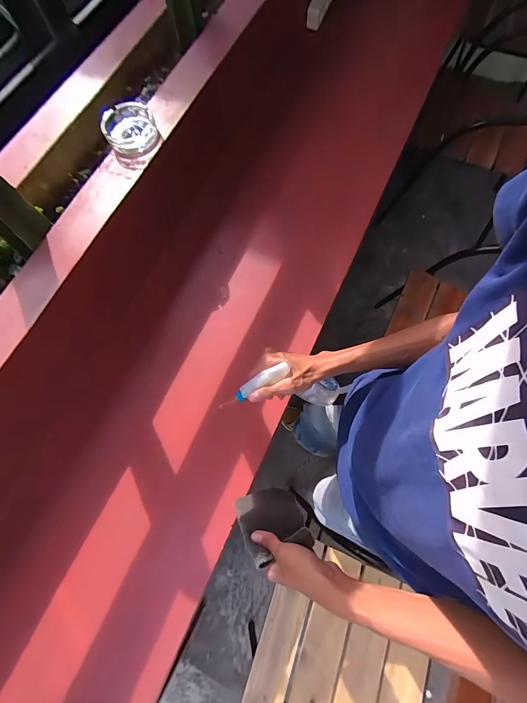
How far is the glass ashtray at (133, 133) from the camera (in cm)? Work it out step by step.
Edge pixels: (100, 130), (158, 130)
Real size ~ 12.3 cm
Size in pixels = 158 - 100 = 58 px
Focal length ~ 300 px
Distance from the camera = focal length * real size / size in pixels = 300 * 12.3 / 58 = 63.6 cm
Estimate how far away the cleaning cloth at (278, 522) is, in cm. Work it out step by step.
Edge pixels: (240, 497), (267, 566)
Real size ~ 11.2 cm
Size in pixels = sqrt((267 - 240)**2 + (566 - 497)**2) = 74 px
Distance from the camera = focal length * real size / size in pixels = 300 * 11.2 / 74 = 45.4 cm
